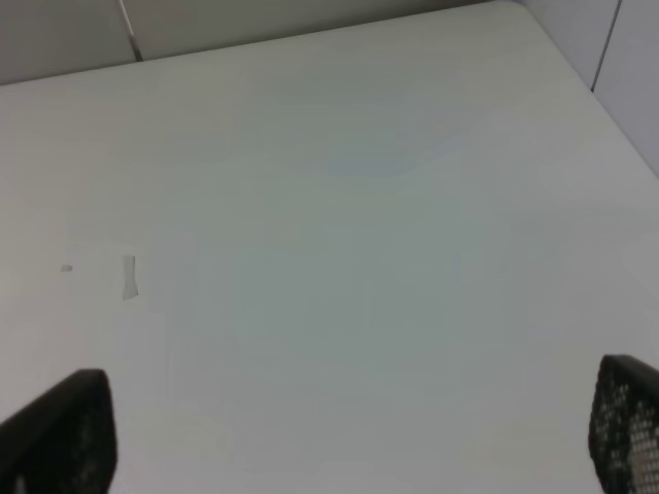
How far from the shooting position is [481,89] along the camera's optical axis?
23.42 inches

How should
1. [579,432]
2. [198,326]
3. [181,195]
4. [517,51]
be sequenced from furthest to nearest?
[517,51], [181,195], [198,326], [579,432]

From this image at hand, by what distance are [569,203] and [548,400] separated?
0.574 ft

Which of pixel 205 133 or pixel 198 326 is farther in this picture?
pixel 205 133

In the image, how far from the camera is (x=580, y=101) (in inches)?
22.72

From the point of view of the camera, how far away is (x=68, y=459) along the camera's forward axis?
0.347ft

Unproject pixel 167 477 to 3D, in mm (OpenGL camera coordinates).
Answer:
(-98, -137, -378)

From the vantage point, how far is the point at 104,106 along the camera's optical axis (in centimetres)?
60.2

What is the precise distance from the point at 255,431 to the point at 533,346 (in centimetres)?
19.0

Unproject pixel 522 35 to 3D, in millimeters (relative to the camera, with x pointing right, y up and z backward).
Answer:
(195, 216, -645)

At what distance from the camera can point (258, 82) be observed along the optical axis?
2.021 ft

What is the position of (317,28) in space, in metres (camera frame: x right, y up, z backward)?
(-0.014, 0.235, -0.675)

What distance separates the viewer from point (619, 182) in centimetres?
51.1

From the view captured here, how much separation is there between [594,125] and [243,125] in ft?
1.026

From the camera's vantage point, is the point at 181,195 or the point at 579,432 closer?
the point at 579,432

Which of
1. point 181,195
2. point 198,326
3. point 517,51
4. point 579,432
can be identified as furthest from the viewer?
point 517,51

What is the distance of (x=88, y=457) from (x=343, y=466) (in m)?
0.284

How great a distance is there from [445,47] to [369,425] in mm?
409

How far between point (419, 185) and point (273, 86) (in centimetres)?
19.1

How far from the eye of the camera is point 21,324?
0.447m

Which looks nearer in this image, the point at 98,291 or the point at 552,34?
the point at 98,291

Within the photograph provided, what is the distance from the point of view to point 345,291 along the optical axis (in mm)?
455

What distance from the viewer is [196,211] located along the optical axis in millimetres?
512
